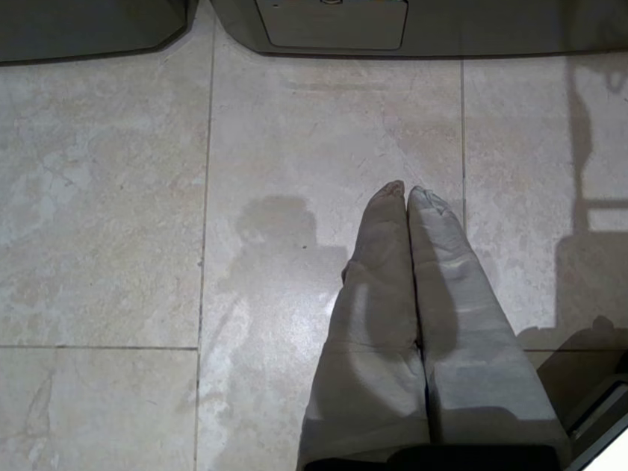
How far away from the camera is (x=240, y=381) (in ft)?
2.072

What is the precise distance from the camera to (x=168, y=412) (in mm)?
637

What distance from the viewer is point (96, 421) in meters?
0.646

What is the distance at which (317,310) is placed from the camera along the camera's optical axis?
2.066 ft

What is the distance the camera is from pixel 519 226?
24.18 inches

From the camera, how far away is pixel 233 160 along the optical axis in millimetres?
657

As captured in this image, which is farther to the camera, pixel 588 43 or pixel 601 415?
pixel 588 43

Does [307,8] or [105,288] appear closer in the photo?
[307,8]

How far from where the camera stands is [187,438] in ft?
2.073

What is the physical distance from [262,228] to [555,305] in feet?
1.273

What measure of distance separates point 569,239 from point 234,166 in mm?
443

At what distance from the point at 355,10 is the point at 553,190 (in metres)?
0.334

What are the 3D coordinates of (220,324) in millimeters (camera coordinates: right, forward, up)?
(-117, 640, -112)

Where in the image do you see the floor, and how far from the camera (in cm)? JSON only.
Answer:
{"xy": [69, 222], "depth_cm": 66.8}

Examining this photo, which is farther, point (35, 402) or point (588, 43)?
point (35, 402)

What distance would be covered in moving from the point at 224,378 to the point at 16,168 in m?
0.386

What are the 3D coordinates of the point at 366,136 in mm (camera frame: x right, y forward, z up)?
(69, 645, 131)

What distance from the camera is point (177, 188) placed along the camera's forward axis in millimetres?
660
